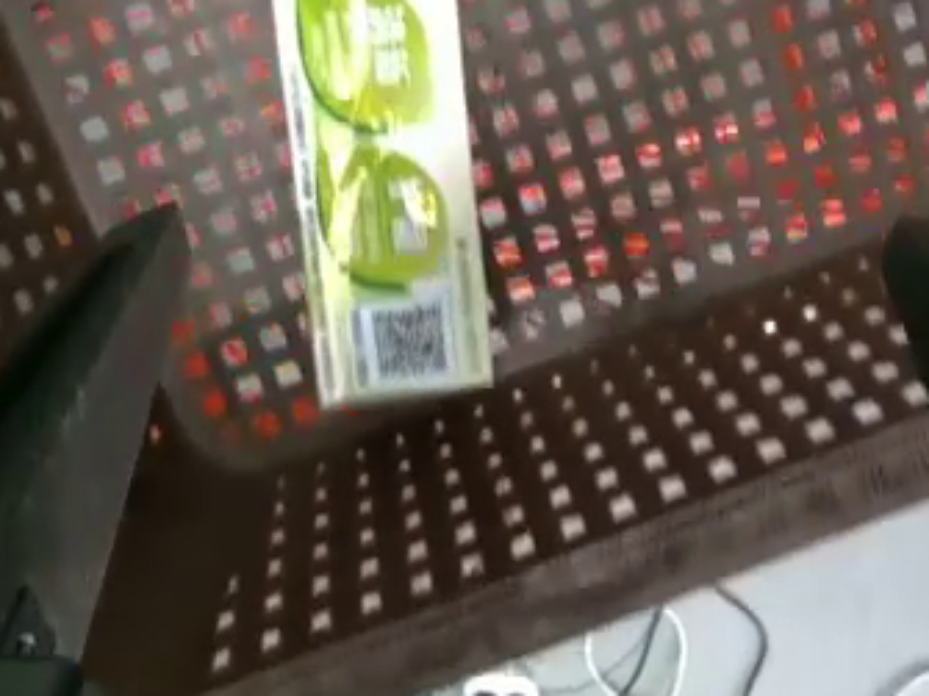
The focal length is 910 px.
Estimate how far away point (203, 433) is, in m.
0.248
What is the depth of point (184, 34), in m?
0.236
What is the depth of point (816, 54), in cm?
25.8
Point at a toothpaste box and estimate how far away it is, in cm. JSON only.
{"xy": [386, 303], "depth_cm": 19.2}
